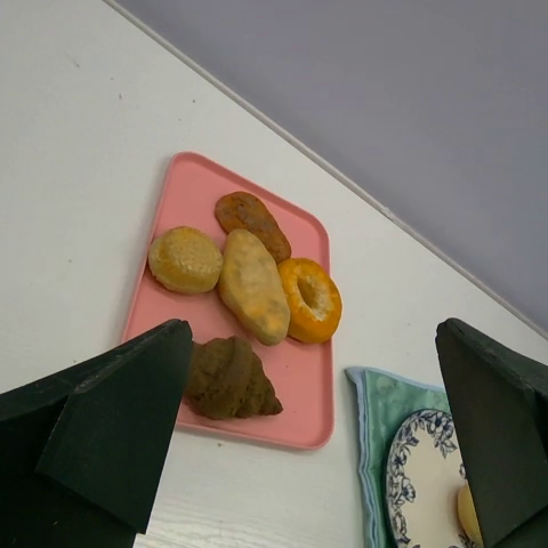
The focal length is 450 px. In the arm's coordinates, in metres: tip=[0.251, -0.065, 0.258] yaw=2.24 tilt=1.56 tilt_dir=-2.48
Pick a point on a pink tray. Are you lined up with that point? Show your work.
Pink tray: at (299, 368)
Spot straight below the gripper: (93, 483)
Error right in the image: about 0.164 m
Error up in the image: about 0.139 m
Image right, in the arm's axes = (cos(yaw), sin(yaw)) = (cos(2.24), sin(2.24)) = (-0.620, 0.784)
Image up, in the arm's axes = (-sin(yaw), cos(yaw)) = (-0.784, -0.620)
Move = error right * image right + error up * image up = 0.164 * (-0.620, 0.784) + 0.139 * (-0.784, -0.620) = (-0.211, 0.042) m
Target = tip + move = (0.251, -0.065) + (-0.211, 0.042) = (0.040, -0.023) m
Length of the move = sqrt((-0.211)^2 + 0.042^2) = 0.215 m
Lined up (within 0.02 m)? 0.215 >= 0.02, so no
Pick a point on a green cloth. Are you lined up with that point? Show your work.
Green cloth: at (388, 396)
Spot straight below the gripper: (93, 483)
Error right in the image: about 0.279 m
Error up in the image: about 0.135 m
Image right, in the arm's axes = (cos(yaw), sin(yaw)) = (cos(2.24), sin(2.24)) = (-0.620, 0.784)
Image up, in the arm's axes = (-sin(yaw), cos(yaw)) = (-0.784, -0.620)
Move = error right * image right + error up * image up = 0.279 * (-0.620, 0.784) + 0.135 * (-0.784, -0.620) = (-0.279, 0.135) m
Target = tip + move = (0.251, -0.065) + (-0.279, 0.135) = (-0.028, 0.070) m
Length of the move = sqrt((-0.279)^2 + 0.135^2) = 0.310 m
Lined up (within 0.02 m)? 0.310 >= 0.02, so no
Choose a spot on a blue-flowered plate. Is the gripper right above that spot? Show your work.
Blue-flowered plate: at (424, 474)
Spot straight below the gripper: (93, 483)
Error right in the image: about 0.338 m
Error up in the image: about 0.062 m
Image right, in the arm's axes = (cos(yaw), sin(yaw)) = (cos(2.24), sin(2.24)) = (-0.620, 0.784)
Image up, in the arm's axes = (-sin(yaw), cos(yaw)) = (-0.784, -0.620)
Move = error right * image right + error up * image up = 0.338 * (-0.620, 0.784) + 0.062 * (-0.784, -0.620) = (-0.258, 0.227) m
Target = tip + move = (0.251, -0.065) + (-0.258, 0.227) = (-0.007, 0.162) m
Length of the move = sqrt((-0.258)^2 + 0.227^2) = 0.344 m
Lined up (within 0.02 m)? 0.344 >= 0.02, so no
